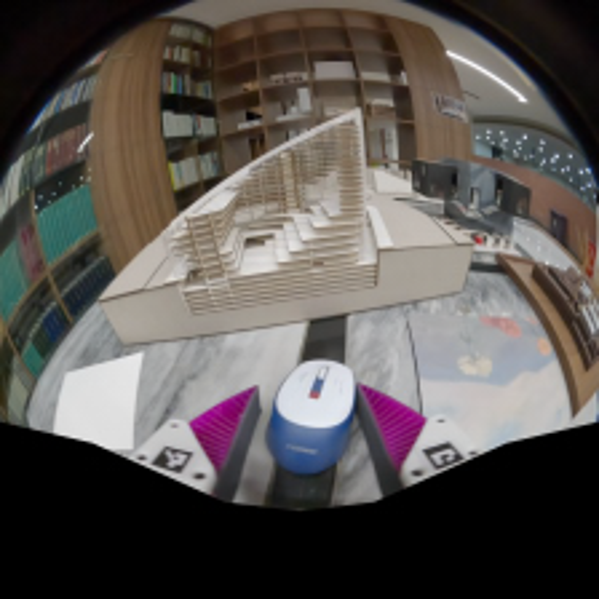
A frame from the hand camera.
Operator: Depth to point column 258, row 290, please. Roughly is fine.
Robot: Around 10 in.
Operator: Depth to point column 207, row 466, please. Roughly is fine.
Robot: Around 3 in.
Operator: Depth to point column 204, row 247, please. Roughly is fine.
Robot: Around 9 in.
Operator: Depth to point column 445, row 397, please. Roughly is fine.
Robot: Around 7 in.
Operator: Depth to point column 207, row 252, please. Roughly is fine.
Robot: Around 9 in.
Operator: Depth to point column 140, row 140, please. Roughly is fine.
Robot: Around 40 in.
